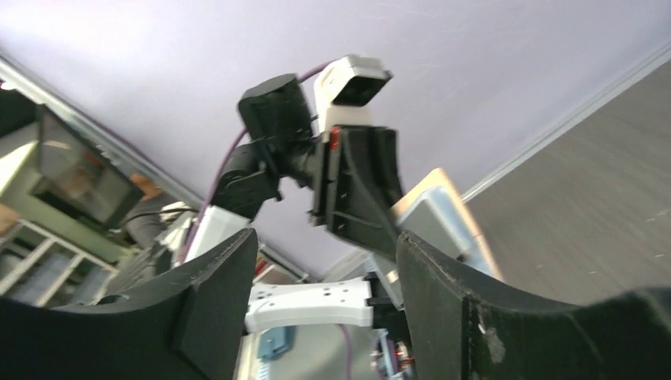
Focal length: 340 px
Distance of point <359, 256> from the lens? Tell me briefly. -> Along the camera's viewing axis, point <359, 256> is 86.7 cm out.
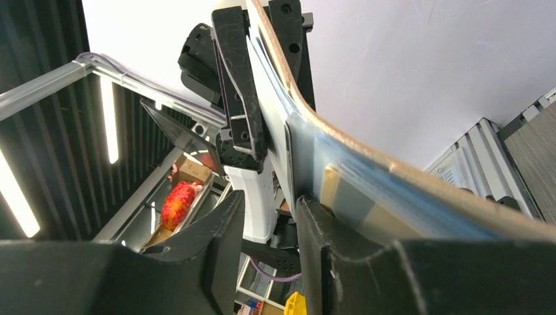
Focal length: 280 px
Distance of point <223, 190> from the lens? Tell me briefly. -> Along the camera's viewing axis, point <223, 190> is 449.8 cm out.
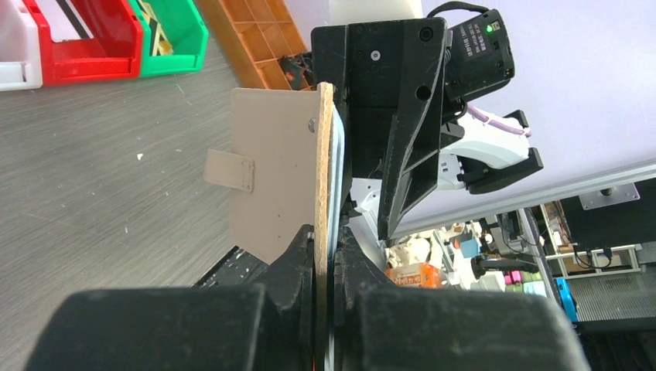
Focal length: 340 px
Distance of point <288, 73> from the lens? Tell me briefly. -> Along the camera's viewing axis, point <288, 73> is 74.7 cm out.
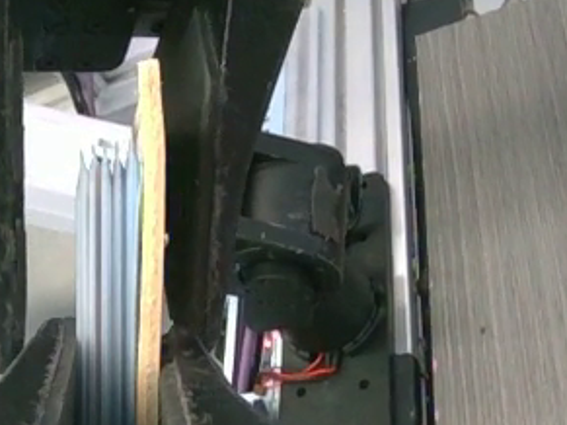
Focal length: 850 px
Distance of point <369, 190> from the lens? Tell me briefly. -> Along the camera's viewing axis, point <369, 190> is 56.9 cm out.
